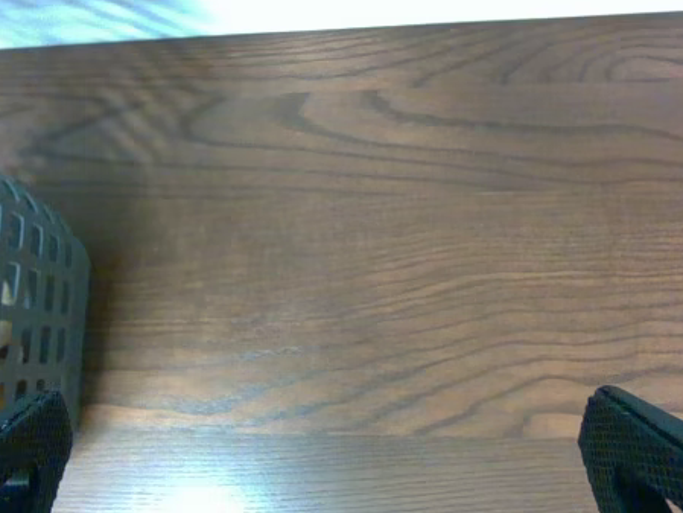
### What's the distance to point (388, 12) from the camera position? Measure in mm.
approximately 433 millimetres

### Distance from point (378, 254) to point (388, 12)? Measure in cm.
approximately 22 centimetres

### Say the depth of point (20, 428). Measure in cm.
approximately 8 centimetres

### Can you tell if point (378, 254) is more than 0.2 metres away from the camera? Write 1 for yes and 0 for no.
1

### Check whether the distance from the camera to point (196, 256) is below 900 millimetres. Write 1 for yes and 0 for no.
1

